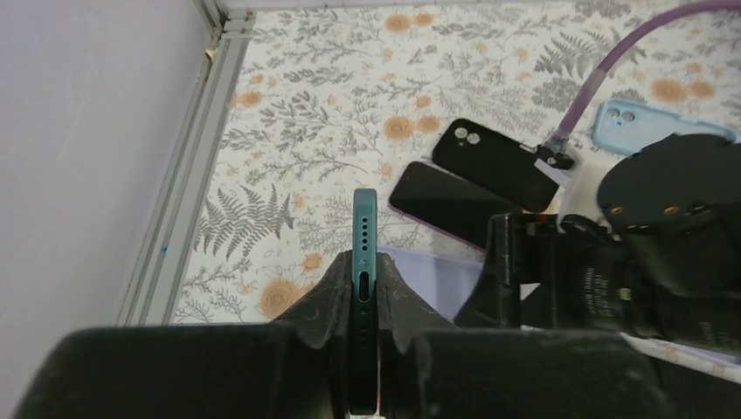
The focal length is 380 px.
I want to know how far the phone at (482, 156) is from the camera.
A) 1026 millimeters
B) 467 millimeters
B)
How big is the phone at (482, 156) along its longest side?
A) 316 millimeters
B) 653 millimeters
C) 152 millimeters
C)
